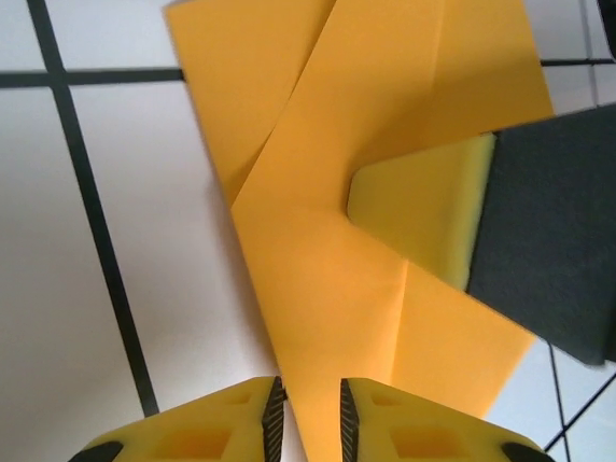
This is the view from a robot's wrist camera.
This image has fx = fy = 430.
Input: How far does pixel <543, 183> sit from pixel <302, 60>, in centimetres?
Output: ~7.9 centimetres
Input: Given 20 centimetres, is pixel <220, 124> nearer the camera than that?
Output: yes
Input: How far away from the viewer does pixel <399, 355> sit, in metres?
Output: ~0.139 metres
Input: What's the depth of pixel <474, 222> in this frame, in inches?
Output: ~3.6 inches
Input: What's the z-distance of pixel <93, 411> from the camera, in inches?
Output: ~4.0 inches
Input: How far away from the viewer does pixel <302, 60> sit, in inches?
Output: ~5.1 inches
